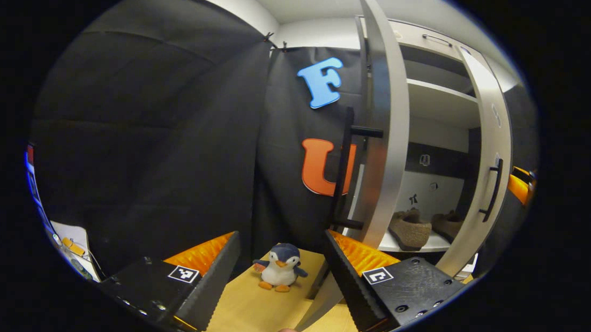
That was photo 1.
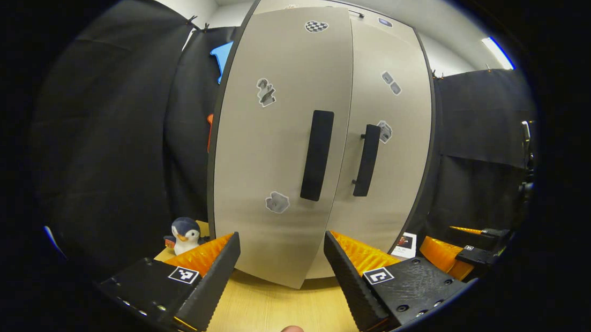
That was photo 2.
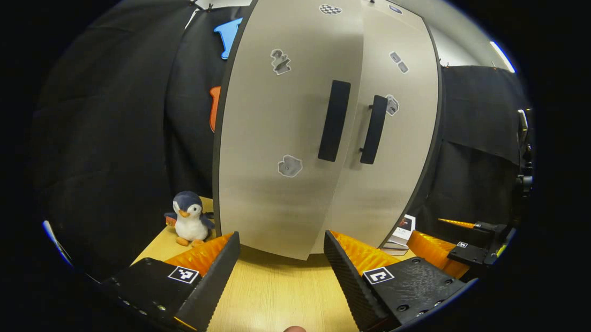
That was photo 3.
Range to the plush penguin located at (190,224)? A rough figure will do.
around 466 millimeters
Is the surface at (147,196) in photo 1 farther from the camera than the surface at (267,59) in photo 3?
yes
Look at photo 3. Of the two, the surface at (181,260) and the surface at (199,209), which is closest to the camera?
the surface at (181,260)
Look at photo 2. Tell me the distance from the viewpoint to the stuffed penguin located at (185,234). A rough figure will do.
around 418 millimeters
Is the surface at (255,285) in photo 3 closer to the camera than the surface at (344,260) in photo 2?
no
